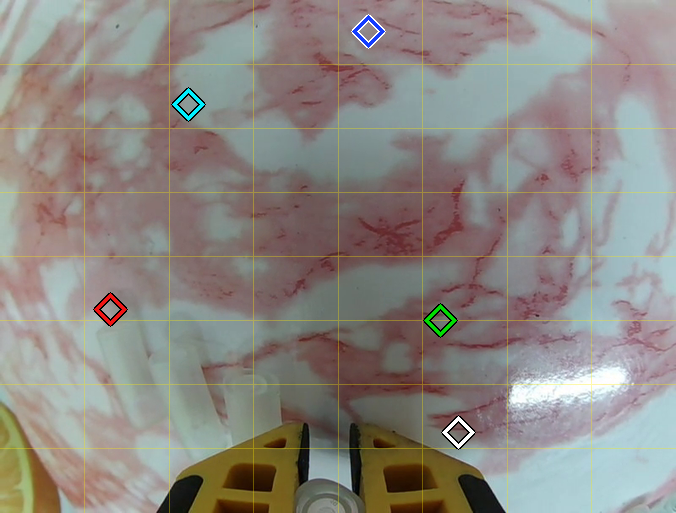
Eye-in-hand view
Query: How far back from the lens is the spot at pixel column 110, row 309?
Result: 10.7 cm.
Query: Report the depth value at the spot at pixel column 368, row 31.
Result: 6.6 cm.
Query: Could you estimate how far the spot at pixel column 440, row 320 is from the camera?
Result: 7.8 cm.
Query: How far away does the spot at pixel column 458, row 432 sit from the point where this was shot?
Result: 8.3 cm.
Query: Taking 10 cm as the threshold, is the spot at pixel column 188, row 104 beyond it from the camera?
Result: Nope.
